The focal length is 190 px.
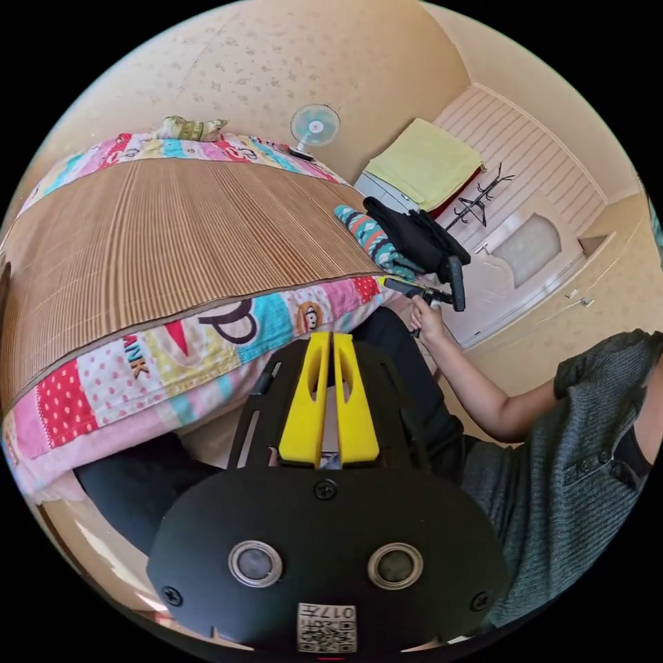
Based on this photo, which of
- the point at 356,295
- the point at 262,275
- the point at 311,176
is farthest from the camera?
the point at 311,176

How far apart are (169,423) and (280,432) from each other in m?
0.303

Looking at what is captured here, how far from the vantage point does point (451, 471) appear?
25.0 centimetres

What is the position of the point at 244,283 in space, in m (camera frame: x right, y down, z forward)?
(-0.179, -0.110, 0.362)

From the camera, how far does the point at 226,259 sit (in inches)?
14.53

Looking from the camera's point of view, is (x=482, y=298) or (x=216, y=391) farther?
(x=482, y=298)

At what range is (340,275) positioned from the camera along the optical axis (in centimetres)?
54.6

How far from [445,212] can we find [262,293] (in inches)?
102.01

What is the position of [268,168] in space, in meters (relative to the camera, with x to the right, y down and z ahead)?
(-0.358, -0.942, 0.804)

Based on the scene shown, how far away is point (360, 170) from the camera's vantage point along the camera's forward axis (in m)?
1.983

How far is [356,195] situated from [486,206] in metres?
1.804

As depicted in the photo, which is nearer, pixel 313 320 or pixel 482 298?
pixel 313 320

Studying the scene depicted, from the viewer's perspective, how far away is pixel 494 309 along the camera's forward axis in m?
2.013

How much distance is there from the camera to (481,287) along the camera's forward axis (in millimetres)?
2020

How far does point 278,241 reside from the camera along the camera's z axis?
492 mm

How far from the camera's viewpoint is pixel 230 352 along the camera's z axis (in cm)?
30.0

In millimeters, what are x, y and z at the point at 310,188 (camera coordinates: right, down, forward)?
(-125, -811, 872)

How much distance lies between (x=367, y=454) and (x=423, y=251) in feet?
2.706

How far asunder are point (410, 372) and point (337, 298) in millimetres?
265

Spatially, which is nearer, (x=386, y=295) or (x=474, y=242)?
(x=386, y=295)

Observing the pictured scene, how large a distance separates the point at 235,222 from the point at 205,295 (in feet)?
0.936

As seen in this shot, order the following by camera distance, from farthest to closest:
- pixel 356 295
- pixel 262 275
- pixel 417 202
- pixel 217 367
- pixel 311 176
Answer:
pixel 417 202, pixel 311 176, pixel 356 295, pixel 262 275, pixel 217 367

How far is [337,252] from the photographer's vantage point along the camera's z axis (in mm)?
614
